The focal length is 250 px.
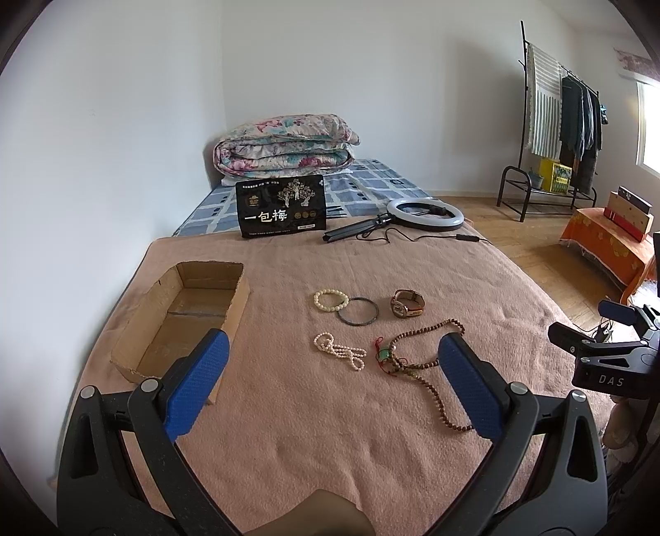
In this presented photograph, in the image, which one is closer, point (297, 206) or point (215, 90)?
point (297, 206)

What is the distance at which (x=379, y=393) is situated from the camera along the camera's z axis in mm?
298

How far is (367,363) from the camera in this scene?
33.9 centimetres

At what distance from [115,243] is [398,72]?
1888mm

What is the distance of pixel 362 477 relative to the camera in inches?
7.91

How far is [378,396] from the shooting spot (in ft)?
0.964

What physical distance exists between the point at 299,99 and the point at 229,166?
0.732 meters

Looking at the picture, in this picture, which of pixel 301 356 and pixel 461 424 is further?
pixel 301 356

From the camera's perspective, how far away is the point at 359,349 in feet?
1.181

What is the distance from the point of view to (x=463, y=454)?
8.07 inches

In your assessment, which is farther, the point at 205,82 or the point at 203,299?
the point at 205,82

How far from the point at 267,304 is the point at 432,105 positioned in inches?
74.10

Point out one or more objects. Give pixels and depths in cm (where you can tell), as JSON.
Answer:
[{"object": "black snack bag", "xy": [281, 210], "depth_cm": 65.7}, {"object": "watch", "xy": [407, 303], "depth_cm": 44.2}, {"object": "ring light", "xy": [424, 214]}, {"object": "long brown bead necklace", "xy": [418, 366]}, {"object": "white pearl strand", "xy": [340, 350]}, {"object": "pink blanket", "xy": [330, 412], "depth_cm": 27.6}]

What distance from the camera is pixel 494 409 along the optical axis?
6.0 centimetres

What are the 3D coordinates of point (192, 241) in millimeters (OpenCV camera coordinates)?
(-398, -53, 658)

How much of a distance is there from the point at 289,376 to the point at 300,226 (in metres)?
0.435

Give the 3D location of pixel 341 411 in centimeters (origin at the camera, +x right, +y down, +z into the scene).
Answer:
(1.3, 18.8, 27.8)

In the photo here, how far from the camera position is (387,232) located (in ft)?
2.230
